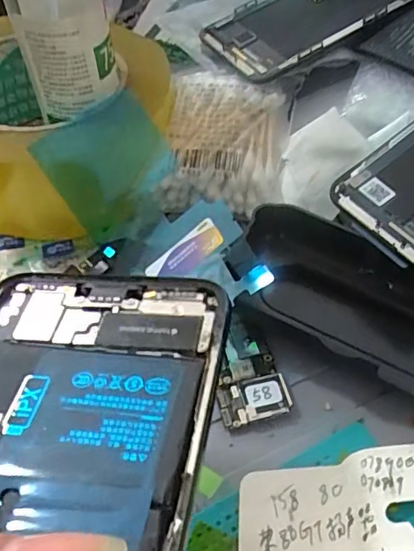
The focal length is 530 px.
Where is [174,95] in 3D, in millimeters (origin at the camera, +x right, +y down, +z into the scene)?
(-15, -85, 260)

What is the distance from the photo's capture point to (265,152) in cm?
26.0

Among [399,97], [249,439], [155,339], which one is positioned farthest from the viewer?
[399,97]

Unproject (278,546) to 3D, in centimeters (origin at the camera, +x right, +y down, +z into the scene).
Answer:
(2.2, 8.3, 15.3)

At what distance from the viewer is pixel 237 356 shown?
8.10 inches

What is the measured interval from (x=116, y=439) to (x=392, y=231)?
141mm

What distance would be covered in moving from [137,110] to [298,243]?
9.4 centimetres

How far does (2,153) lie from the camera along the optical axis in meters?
0.223

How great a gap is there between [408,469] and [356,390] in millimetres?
38

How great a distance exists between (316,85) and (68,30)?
0.420ft

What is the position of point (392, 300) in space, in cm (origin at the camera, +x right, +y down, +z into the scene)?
(7.7, 1.1, 21.3)

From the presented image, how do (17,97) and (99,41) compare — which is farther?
(17,97)

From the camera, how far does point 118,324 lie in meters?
0.141

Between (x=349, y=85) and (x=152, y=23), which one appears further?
(x=152, y=23)

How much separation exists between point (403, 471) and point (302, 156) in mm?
150

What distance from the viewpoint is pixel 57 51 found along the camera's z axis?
0.732ft

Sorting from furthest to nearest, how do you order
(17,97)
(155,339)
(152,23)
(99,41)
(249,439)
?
1. (152,23)
2. (17,97)
3. (99,41)
4. (249,439)
5. (155,339)

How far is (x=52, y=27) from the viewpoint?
21.5cm

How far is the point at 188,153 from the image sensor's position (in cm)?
24.5

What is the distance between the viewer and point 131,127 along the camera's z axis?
241 mm

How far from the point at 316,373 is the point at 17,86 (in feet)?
0.721

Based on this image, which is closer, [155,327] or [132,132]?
[155,327]

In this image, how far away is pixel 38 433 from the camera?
0.119 meters
